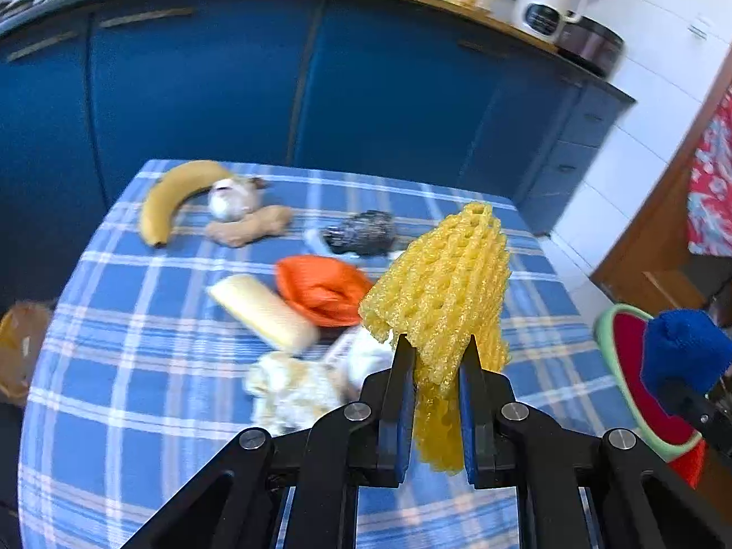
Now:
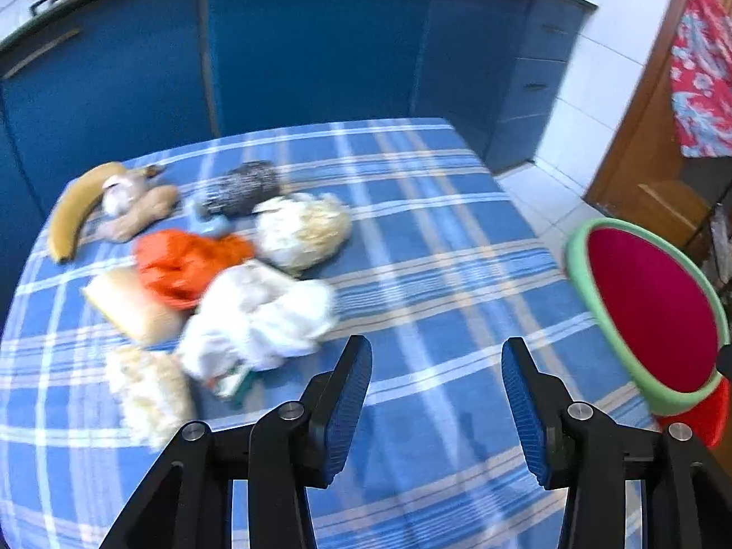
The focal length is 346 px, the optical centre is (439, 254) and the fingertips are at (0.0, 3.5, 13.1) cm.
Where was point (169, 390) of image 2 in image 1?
[335, 395]
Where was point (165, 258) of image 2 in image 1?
[333, 282]
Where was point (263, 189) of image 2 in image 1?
[385, 237]
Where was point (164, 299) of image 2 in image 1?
[311, 316]
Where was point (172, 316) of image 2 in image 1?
[312, 331]
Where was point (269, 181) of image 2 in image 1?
[391, 232]
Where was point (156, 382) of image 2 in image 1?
[326, 388]
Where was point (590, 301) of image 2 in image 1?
[613, 368]
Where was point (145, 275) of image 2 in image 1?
[308, 292]
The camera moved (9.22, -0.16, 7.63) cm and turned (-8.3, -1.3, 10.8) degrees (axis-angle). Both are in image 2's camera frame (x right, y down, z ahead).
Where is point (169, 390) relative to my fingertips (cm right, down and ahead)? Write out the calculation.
Match in image 1: (335, 395)
Lens distortion: too large to triangulate
Estimated depth ≈ 12.4 cm
Right of the camera ≈ -13.5 cm
Down from the camera ≈ 6.8 cm
From the fingertips = (right, down, depth) - fingertips = (-13.5, 6.8, 12.4) - (0.0, 3.5, 13.1) = (-13.5, 3.3, -0.7) cm
Is that point where the fingertips would close? no
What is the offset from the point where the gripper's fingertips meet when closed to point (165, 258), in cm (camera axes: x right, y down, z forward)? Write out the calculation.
Match in image 1: (333, 282)
Lens distortion: too large to triangulate
Estimated depth ≈ 15.6 cm
Right of the camera ≈ -16.1 cm
Down from the camera ≈ 0.2 cm
From the fingertips = (right, down, depth) - fingertips = (-16.1, 0.2, 15.6) - (0.0, 3.5, 13.1) = (-16.1, -3.3, 2.5) cm
Is that point where the fingertips would close? no
